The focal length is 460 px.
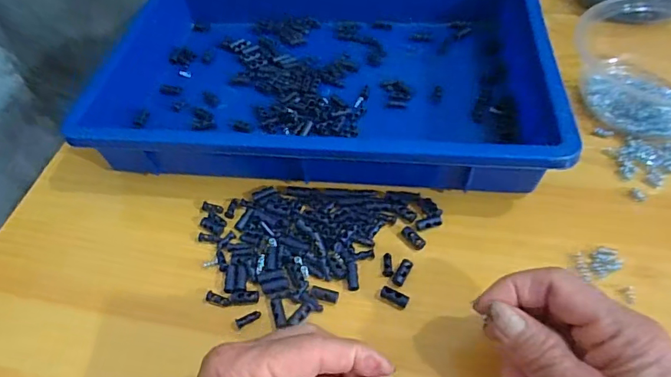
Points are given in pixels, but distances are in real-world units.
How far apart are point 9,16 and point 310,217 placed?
0.697 metres

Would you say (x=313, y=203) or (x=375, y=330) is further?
(x=313, y=203)

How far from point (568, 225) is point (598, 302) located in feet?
0.411

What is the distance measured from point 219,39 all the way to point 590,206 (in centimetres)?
37.3

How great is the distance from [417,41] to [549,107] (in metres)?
0.174

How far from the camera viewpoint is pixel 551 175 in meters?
0.361

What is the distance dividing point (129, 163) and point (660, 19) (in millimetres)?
513

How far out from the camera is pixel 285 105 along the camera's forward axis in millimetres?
413

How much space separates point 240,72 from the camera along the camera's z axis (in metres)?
0.447

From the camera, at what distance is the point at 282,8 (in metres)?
0.493

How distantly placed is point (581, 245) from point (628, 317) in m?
0.115

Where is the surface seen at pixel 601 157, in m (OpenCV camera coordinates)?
(0.206, -0.025, 0.367)

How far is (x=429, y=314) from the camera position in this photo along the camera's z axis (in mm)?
302

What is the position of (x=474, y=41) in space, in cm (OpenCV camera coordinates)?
(13.4, -14.2, 44.8)

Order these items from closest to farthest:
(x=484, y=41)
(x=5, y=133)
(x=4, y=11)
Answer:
(x=484, y=41) → (x=4, y=11) → (x=5, y=133)

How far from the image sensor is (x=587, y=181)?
13.97 inches

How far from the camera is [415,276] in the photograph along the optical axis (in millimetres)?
318

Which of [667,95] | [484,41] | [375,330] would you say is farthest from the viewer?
[484,41]

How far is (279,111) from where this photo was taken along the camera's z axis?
1.336 feet

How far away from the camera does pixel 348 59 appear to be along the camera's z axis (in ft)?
1.474

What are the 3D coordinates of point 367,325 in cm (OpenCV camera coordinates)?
(2.0, 8.8, 30.2)

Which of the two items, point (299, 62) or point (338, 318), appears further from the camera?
point (299, 62)
